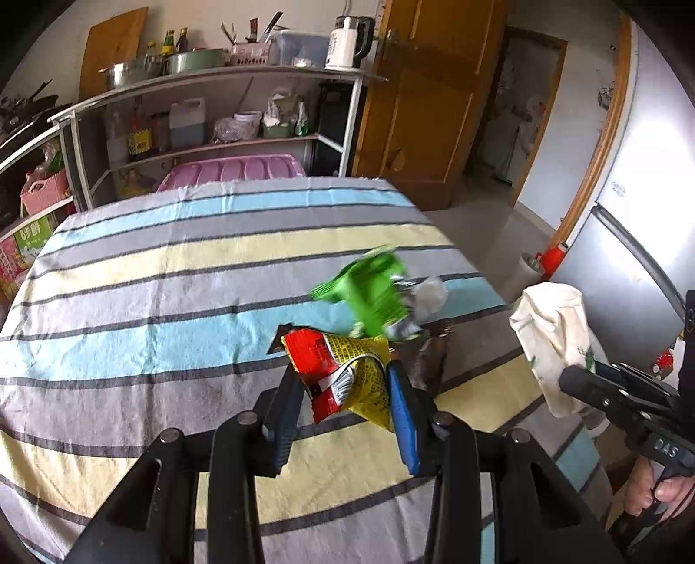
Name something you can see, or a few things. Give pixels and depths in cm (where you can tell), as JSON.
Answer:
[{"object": "striped cloth-covered counter", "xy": [174, 303], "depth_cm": 18.5}, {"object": "bright green plastic wrapper", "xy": [369, 286], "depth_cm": 16.3}, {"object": "dark brown foil packet", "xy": [428, 360], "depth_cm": 17.2}, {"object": "clear crumpled plastic scrap", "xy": [428, 294]}, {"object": "crumpled red-and-yellow foil snack wrapper", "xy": [348, 378], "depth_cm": 10.3}]

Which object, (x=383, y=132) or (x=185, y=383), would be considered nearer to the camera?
(x=185, y=383)

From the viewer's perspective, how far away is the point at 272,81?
2.956 ft

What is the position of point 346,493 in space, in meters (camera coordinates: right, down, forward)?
(0.001, 0.106, 0.117)

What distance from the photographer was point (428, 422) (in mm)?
77

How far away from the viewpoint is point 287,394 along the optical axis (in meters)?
0.092

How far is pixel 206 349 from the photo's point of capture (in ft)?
0.543

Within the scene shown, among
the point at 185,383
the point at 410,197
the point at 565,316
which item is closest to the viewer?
the point at 565,316

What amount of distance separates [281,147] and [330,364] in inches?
48.63

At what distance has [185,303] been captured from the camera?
18.8 cm

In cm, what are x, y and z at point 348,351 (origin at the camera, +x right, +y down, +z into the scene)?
(0.2, 2.2, 10.9)

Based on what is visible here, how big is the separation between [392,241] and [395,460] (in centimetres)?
22.5

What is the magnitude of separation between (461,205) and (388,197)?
67.32 inches

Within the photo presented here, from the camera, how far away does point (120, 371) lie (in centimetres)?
13.4

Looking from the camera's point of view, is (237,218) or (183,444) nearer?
(183,444)

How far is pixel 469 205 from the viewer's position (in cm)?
183.4

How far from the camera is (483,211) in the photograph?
5.962ft

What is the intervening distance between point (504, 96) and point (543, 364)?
11.727ft
